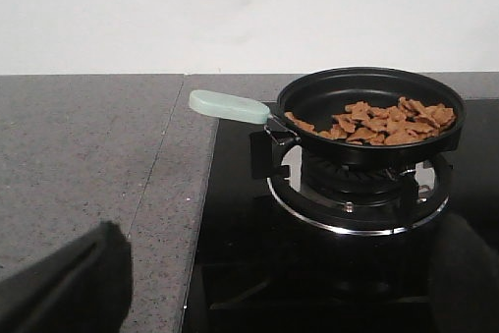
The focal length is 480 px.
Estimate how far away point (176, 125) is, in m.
0.575
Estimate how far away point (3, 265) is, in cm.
38.5
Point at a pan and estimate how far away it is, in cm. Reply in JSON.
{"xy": [318, 95], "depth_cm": 48.4}
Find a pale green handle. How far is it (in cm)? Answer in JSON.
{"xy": [211, 103], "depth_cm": 35.9}
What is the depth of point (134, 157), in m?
0.516
